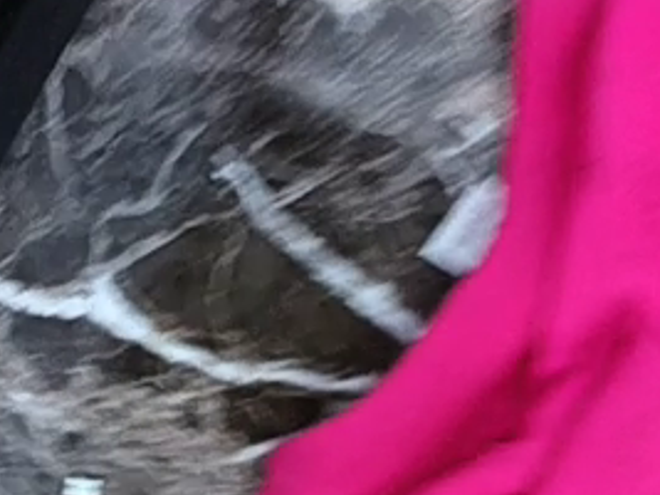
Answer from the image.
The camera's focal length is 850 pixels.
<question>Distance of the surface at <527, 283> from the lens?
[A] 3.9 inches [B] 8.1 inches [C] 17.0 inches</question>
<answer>[B]</answer>
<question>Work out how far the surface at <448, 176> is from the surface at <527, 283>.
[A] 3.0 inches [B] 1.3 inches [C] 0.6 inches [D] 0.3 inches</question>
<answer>[B]</answer>
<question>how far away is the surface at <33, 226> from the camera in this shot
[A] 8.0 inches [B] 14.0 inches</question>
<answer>[A]</answer>
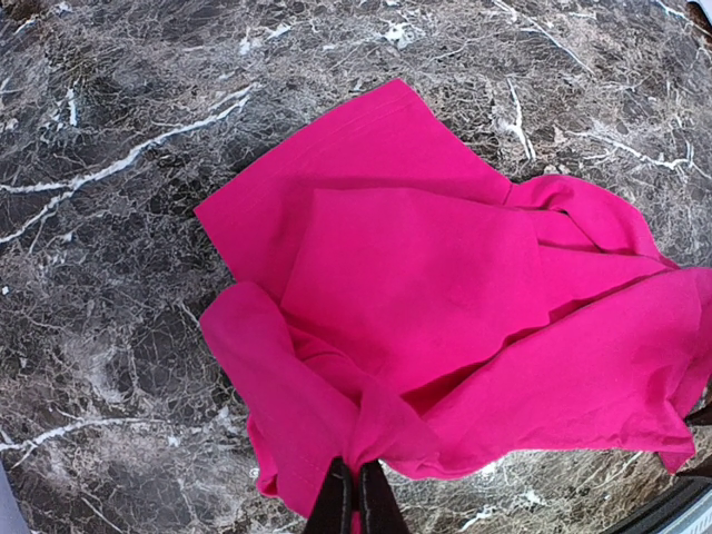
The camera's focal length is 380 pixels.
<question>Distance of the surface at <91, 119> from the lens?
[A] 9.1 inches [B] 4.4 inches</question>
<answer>[A]</answer>
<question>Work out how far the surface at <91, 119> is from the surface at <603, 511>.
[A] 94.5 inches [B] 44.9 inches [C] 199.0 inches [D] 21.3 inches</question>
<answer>[D]</answer>
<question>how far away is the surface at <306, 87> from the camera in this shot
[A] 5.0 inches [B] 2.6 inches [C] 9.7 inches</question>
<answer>[C]</answer>
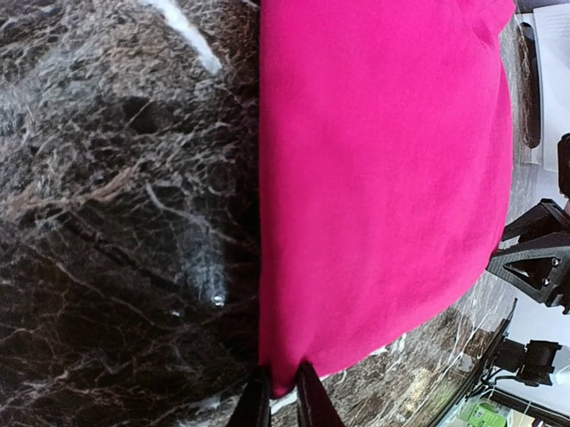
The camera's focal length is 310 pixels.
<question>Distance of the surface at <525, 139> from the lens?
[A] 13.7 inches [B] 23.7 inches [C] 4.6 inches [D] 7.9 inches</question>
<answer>[A]</answer>
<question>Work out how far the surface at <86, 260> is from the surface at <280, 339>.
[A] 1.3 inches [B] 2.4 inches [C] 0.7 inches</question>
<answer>[B]</answer>
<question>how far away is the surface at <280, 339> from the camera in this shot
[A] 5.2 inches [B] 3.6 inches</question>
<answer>[B]</answer>
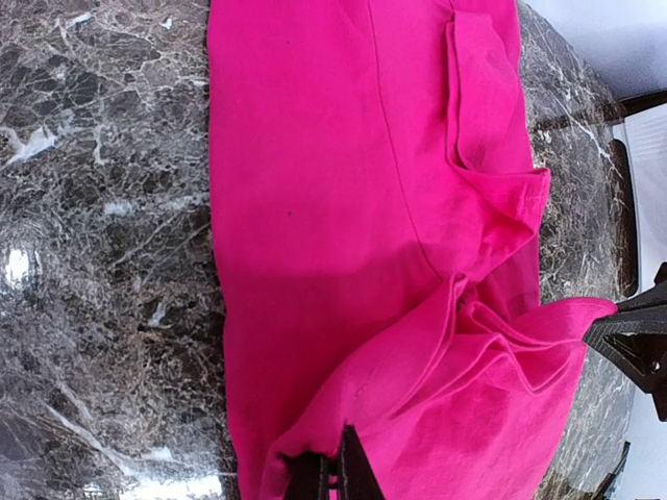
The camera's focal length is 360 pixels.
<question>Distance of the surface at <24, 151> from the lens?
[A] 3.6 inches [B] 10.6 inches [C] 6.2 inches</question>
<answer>[A]</answer>
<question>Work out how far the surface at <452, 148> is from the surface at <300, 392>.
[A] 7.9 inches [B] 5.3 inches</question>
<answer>[B]</answer>
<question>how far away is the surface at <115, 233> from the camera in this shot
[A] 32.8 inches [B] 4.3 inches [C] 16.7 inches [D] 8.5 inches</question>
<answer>[B]</answer>
